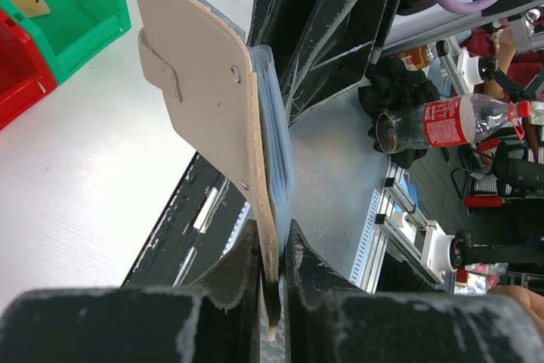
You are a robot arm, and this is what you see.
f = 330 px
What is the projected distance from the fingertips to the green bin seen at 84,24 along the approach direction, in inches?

12.5

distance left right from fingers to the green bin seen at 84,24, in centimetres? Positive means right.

-23.0

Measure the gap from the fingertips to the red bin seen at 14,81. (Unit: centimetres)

35.3

